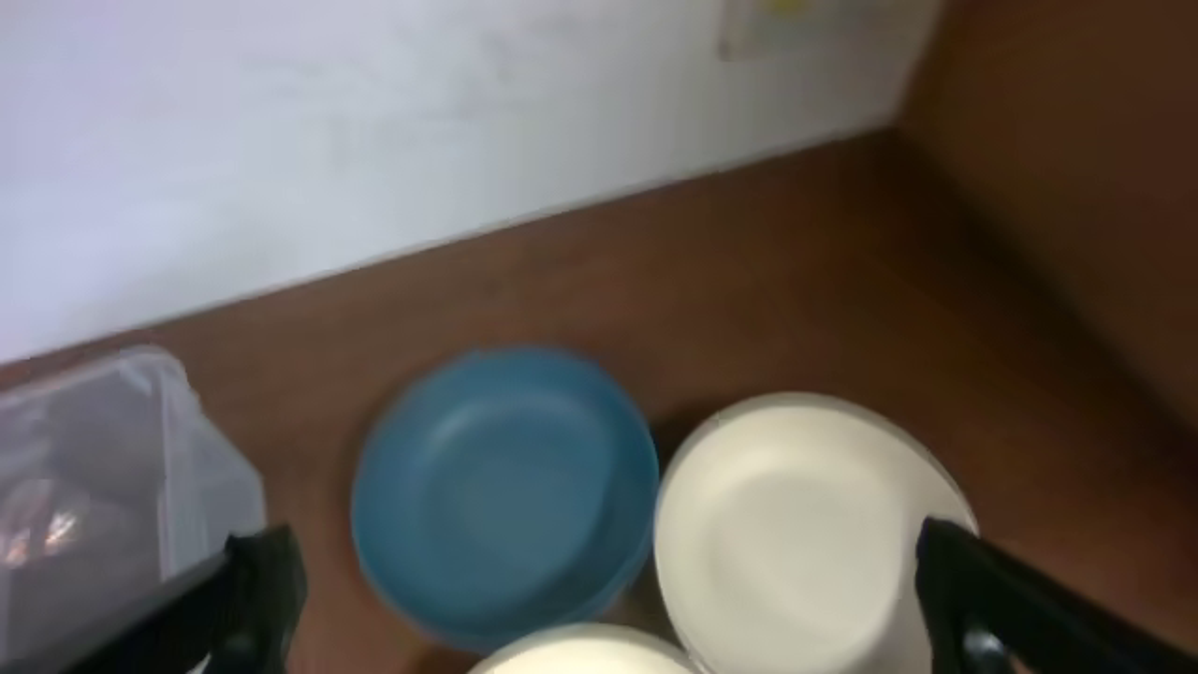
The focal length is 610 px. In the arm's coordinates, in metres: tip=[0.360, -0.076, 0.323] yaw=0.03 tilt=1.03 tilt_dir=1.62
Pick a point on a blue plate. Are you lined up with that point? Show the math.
Blue plate: pixel (500, 489)
Going straight down, the gripper lands: below the image
Gap right in the image ≈ -0.077 m
Gap up in the image ≈ 0.134 m
Image right, in the arm's axes = (cos(yaw), sin(yaw)) = (cos(0.03), sin(0.03)) = (1.000, 0.030)
Image up, in the arm's axes = (-sin(yaw), cos(yaw)) = (-0.030, 1.000)
Move = gap right * image right + gap up * image up = -0.077 * (1.000, 0.030) + 0.134 * (-0.030, 1.000) = (-0.081, 0.132) m
Target = tip + move = (0.360, -0.076) + (-0.081, 0.132) = (0.279, 0.056) m
Length of the move = sqrt((-0.081)^2 + 0.132^2) = 0.155 m
Lined up (within 0.02 m)? 0.155 >= 0.02, so no
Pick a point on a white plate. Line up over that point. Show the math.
White plate: pixel (805, 534)
Going straight down, the gripper lands: below the image
Gap right in the image ≈ 0.139 m
Gap up in the image ≈ 0.102 m
Image right, in the arm's axes = (cos(yaw), sin(yaw)) = (cos(0.03), sin(0.03)) = (1.000, 0.030)
Image up, in the arm's axes = (-sin(yaw), cos(yaw)) = (-0.030, 1.000)
Move = gap right * image right + gap up * image up = 0.139 * (1.000, 0.030) + 0.102 * (-0.030, 1.000) = (0.136, 0.106) m
Target = tip + move = (0.360, -0.076) + (0.136, 0.106) = (0.496, 0.030) m
Length of the move = sqrt(0.136^2 + 0.106^2) = 0.172 m
Lined up to begin with (within 0.02 m)? 0.172 >= 0.02, so no
